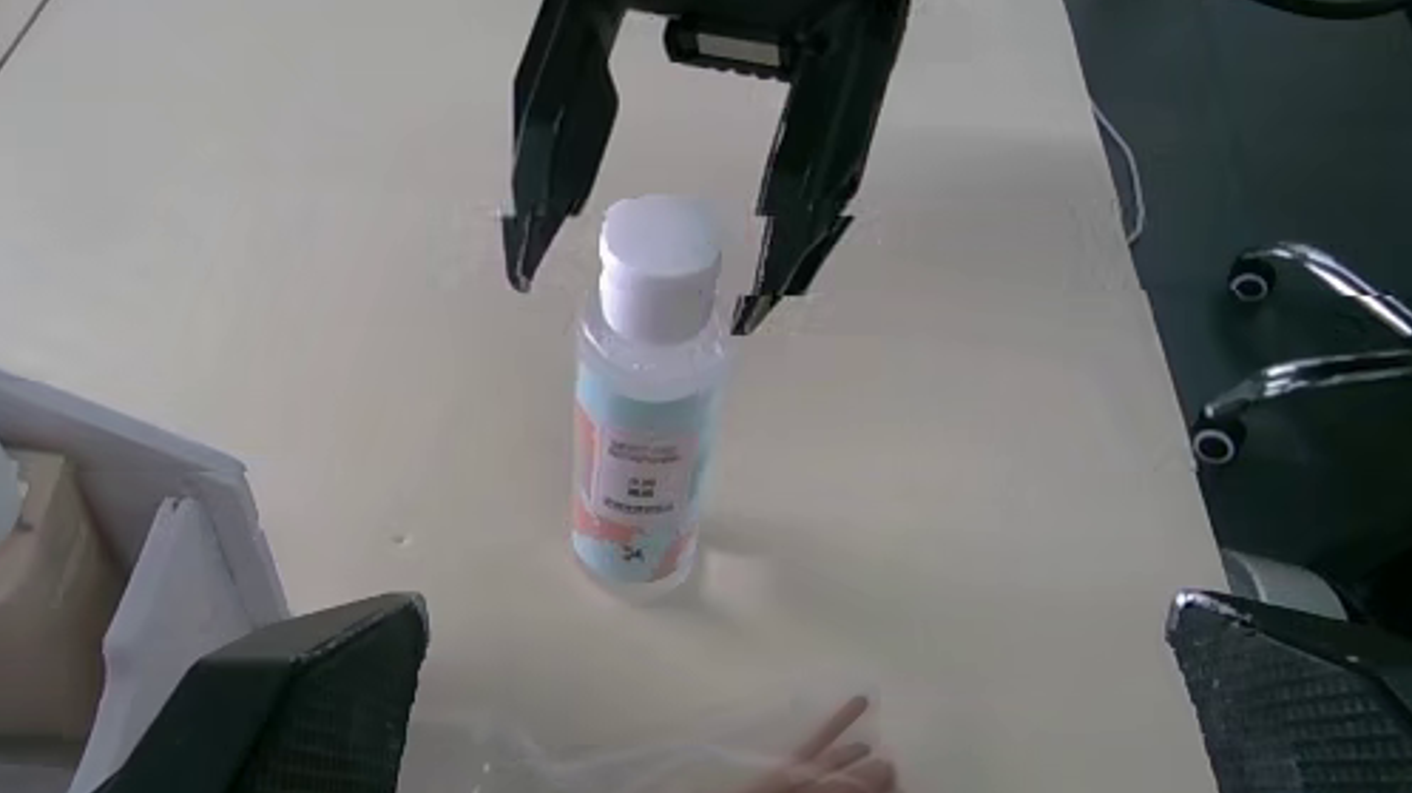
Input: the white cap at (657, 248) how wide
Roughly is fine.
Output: 2 cm
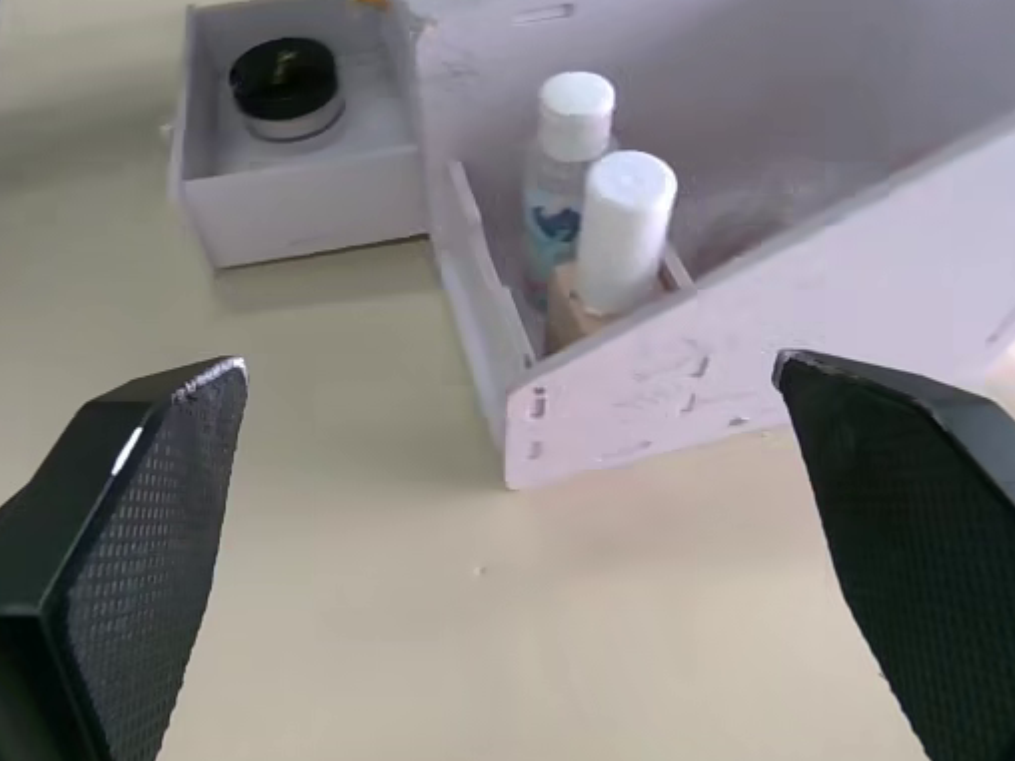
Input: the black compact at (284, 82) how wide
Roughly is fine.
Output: 5 cm
